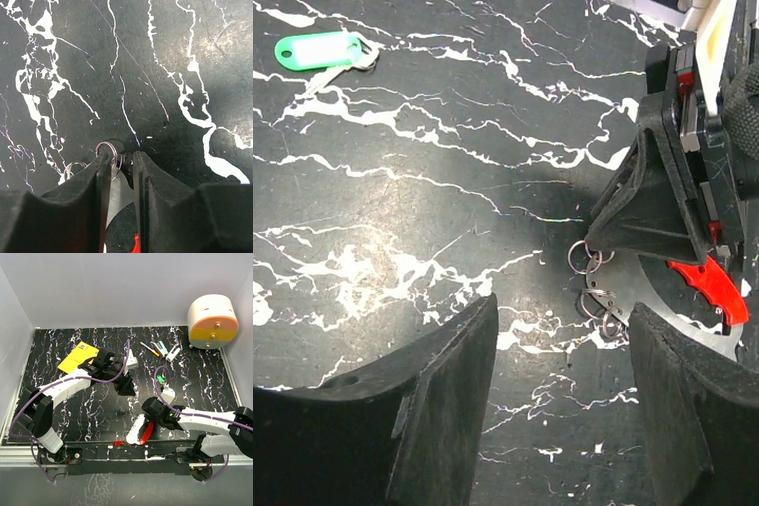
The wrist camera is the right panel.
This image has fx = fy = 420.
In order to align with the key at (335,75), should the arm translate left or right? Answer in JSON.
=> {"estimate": "left"}
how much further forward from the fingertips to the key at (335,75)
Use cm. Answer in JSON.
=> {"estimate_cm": 17.2}
